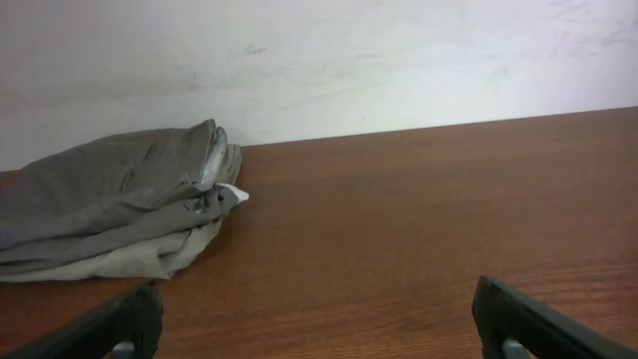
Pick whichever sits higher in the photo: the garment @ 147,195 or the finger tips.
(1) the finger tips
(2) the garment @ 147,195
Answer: 2
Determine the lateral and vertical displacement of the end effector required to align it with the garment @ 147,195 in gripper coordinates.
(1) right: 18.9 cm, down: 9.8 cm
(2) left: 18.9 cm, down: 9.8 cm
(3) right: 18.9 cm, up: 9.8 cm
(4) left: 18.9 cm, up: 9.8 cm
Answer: 2
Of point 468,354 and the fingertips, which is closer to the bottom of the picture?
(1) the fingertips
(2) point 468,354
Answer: 2
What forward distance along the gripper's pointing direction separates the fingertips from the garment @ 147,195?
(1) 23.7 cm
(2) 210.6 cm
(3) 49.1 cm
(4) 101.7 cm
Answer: 1
